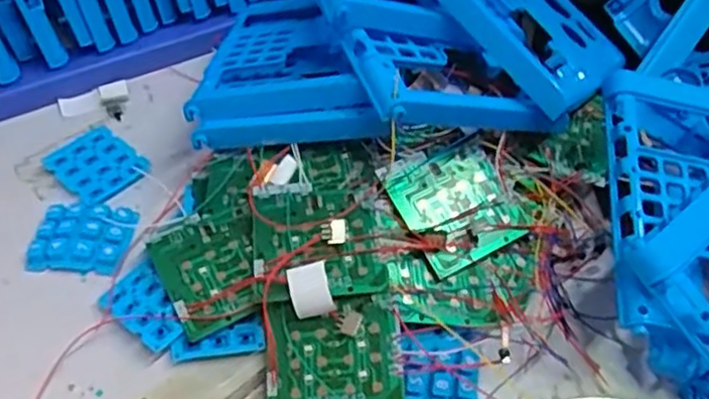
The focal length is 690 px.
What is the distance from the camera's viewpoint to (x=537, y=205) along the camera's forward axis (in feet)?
1.404

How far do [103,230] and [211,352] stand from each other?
11.4 centimetres

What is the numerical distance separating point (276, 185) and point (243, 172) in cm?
3.5

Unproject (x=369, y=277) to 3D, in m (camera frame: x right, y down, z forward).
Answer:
(0.008, 0.042, 0.375)

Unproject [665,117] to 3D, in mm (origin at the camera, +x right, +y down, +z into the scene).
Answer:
(214, -57, 475)

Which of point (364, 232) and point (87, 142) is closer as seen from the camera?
point (364, 232)

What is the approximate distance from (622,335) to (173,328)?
25.9 centimetres

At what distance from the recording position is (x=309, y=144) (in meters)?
0.435

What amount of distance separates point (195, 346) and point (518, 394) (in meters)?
0.181

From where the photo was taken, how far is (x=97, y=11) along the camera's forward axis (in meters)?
0.510

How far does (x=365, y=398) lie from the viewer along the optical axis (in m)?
0.355

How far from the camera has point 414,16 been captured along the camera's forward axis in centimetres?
42.7

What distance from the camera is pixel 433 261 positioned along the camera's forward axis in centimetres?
39.3

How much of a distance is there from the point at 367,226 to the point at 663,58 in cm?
26.3

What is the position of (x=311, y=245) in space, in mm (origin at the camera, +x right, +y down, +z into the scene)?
(-24, 25, 379)

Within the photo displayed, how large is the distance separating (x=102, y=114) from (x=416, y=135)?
0.795 ft

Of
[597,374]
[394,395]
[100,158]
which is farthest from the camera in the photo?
[100,158]

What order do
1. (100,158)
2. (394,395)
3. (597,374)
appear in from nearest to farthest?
1. (394,395)
2. (597,374)
3. (100,158)

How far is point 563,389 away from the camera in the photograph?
0.384m

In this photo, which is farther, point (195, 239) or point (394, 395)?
point (195, 239)

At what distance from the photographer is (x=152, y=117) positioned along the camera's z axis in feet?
1.712

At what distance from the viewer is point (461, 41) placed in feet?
1.460

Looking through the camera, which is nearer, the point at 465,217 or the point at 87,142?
the point at 465,217
